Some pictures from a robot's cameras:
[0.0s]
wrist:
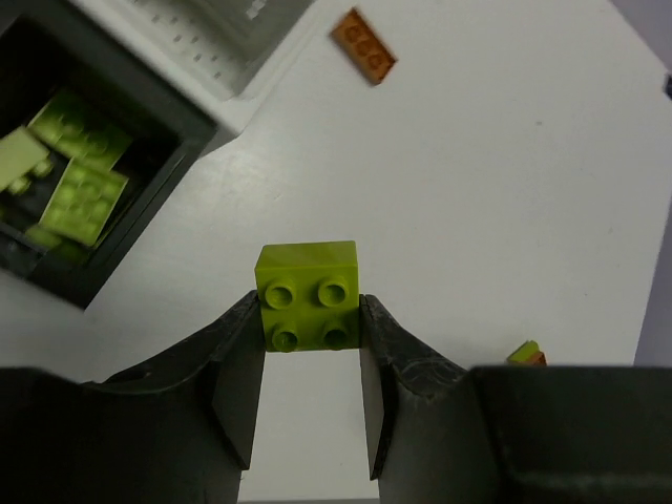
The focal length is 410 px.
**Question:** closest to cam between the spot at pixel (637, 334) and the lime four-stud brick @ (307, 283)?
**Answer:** The lime four-stud brick @ (307, 283)

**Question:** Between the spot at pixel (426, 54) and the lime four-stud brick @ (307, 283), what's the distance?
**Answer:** Around 386 mm

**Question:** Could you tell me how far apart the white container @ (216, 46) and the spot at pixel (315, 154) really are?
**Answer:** Around 120 mm

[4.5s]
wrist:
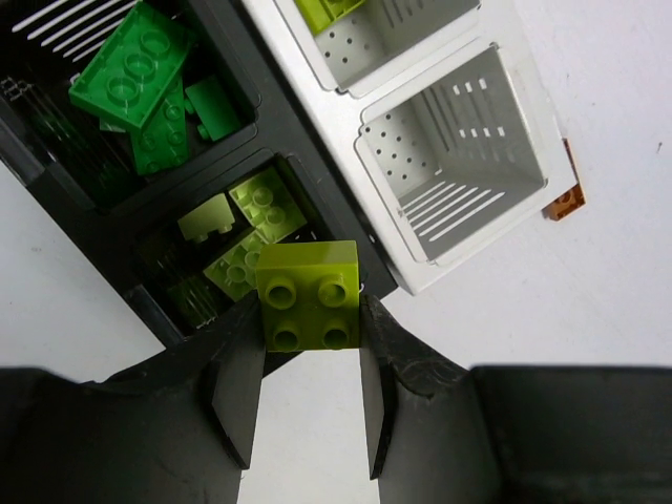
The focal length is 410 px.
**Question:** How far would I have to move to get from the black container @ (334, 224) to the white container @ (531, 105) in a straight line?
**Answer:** Around 111 mm

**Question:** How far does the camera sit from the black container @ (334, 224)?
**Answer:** Around 189 mm

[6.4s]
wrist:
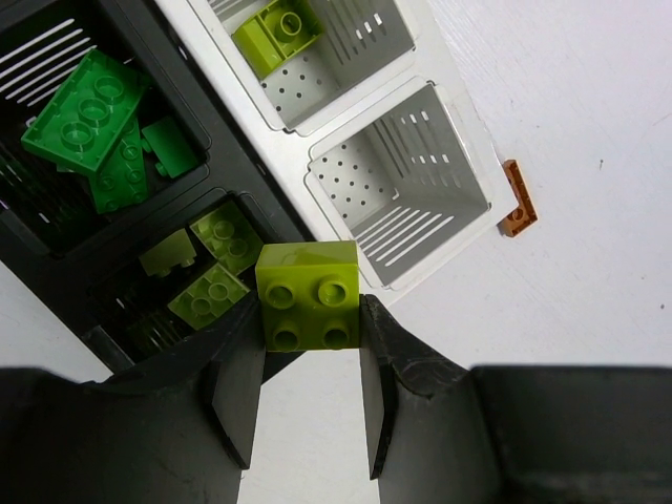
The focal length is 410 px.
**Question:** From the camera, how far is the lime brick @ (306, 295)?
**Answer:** Around 135 mm

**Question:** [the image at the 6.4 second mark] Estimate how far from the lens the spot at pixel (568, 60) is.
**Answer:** Around 373 mm

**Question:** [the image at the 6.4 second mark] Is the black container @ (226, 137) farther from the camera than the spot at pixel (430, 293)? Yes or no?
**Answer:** No

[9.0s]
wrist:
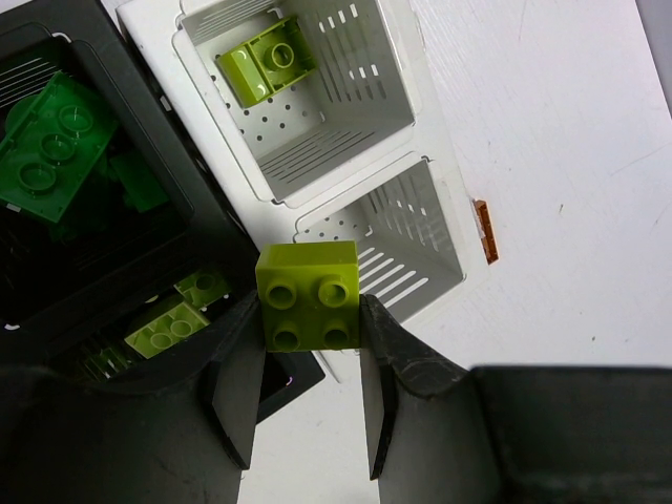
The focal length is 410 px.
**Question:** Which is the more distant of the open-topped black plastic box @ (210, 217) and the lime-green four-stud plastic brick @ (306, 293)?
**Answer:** The open-topped black plastic box

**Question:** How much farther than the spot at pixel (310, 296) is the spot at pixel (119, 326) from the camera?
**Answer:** Around 111 mm

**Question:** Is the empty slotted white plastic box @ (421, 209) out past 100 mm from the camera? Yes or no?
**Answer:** Yes

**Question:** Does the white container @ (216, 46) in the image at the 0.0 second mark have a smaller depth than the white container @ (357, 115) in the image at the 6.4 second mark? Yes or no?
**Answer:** No

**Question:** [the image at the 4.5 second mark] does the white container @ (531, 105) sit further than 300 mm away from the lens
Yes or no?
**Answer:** No

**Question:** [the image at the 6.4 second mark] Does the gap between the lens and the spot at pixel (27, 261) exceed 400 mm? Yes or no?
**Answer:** No

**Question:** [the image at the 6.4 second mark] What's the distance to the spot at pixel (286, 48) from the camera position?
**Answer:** Around 266 mm

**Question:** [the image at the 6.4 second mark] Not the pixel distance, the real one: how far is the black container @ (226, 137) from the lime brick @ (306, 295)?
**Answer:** Around 84 mm

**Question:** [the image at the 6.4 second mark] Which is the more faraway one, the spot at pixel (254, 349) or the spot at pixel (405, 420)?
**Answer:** The spot at pixel (254, 349)

